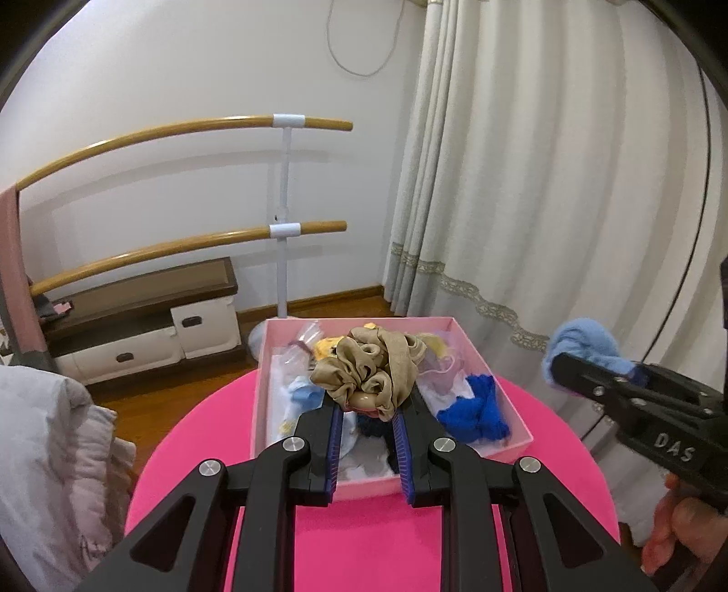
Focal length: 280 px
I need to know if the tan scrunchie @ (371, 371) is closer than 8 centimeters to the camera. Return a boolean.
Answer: false
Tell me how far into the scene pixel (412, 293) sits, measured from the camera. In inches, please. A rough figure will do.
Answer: 66 inches
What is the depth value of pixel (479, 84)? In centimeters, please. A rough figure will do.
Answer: 89 centimeters
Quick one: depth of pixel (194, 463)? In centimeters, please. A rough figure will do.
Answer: 25 centimeters
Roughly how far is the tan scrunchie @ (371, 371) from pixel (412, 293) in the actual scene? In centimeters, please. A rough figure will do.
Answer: 159 centimeters
